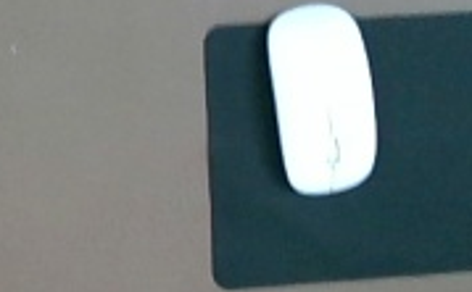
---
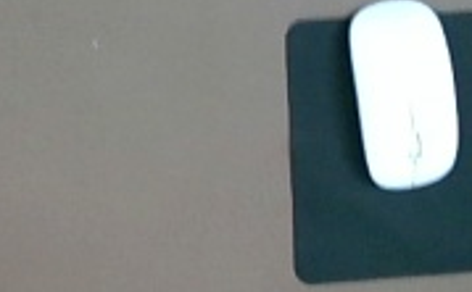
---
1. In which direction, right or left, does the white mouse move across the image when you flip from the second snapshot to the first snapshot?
left
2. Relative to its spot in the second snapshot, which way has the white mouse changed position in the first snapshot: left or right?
left
